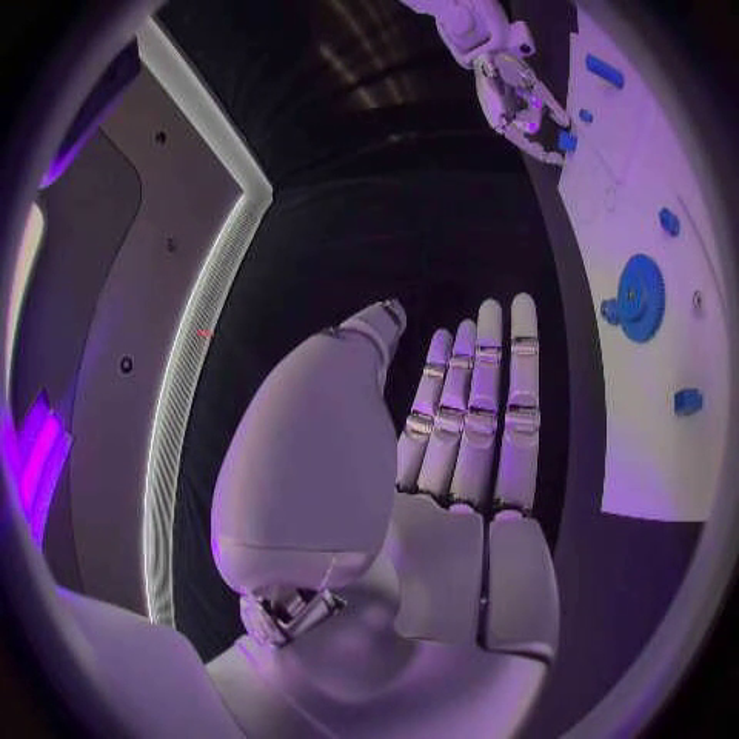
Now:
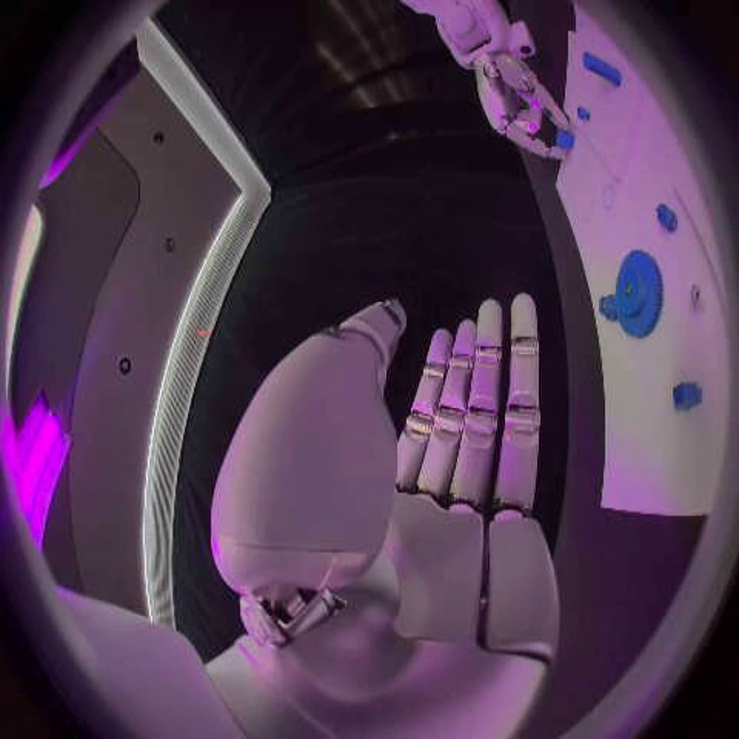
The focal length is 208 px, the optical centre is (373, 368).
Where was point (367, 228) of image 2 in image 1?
[367, 229]
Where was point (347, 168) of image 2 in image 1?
[348, 169]
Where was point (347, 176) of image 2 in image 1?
[348, 177]
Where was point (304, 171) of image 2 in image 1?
[305, 172]
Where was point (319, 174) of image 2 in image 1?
[320, 175]
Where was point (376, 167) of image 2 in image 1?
[377, 168]
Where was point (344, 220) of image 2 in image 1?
[344, 221]
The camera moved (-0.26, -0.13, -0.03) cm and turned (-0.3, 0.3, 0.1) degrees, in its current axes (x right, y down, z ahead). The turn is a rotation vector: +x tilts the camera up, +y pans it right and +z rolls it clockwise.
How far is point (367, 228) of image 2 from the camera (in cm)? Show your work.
Same point in image 1: (367, 229)
Lens distortion: too large to triangulate
Estimated depth ≈ 84.6 cm
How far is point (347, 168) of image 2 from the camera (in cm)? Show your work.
Same point in image 1: (348, 169)
Lens distortion: small
Without the rotation = (348, 169) rotated by (0.3, -0.3, -0.1) degrees = (346, 167)
Shift in x = 346 − 347 = -1 px, too small to triangulate
Estimated depth ≈ 105.9 cm
